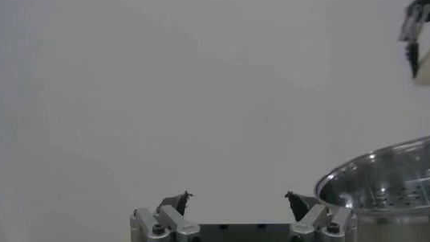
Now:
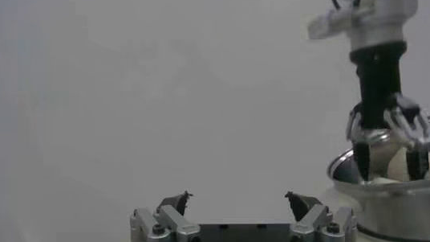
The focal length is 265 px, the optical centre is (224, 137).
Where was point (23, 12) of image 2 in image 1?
[20, 9]
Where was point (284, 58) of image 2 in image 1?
[280, 70]
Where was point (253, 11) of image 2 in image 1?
[251, 22]
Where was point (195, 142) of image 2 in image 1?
[187, 150]
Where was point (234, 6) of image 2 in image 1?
[233, 16]
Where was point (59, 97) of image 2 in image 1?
[52, 97]
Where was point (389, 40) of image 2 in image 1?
moved
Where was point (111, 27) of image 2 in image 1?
[109, 30]
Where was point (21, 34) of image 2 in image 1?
[16, 31]
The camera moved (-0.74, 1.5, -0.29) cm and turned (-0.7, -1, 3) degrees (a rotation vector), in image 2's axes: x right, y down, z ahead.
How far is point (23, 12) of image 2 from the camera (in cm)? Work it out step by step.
Same point in image 1: (20, 9)
Lens distortion: small
Without the rotation = (20, 9) rotated by (0.7, 1, -3) degrees = (20, 17)
Shift in y = 17 - 12 = 5 px, too small to triangulate
Depth by eye: about 64.4 cm
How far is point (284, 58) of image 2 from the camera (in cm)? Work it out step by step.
Same point in image 1: (280, 70)
Lens distortion: small
Without the rotation = (280, 70) rotated by (0.7, 1, -3) degrees = (281, 63)
Shift in y = 63 - 58 = 5 px, too small to triangulate
Depth by eye: about 63.3 cm
